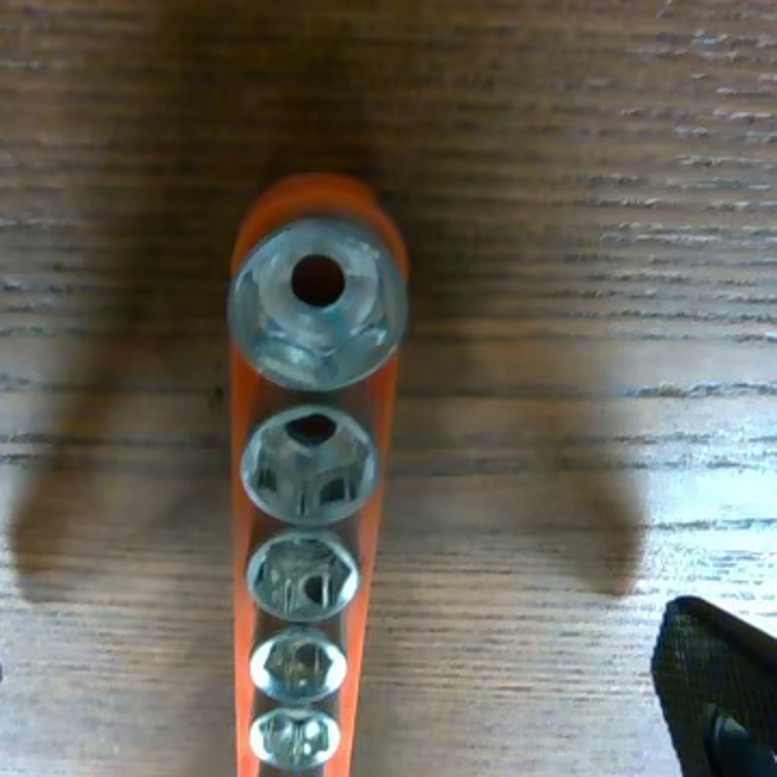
Do you know how far the fingertips are from the rail at pixel <249, 529> (cm)? Round it.
Answer:
3 centimetres
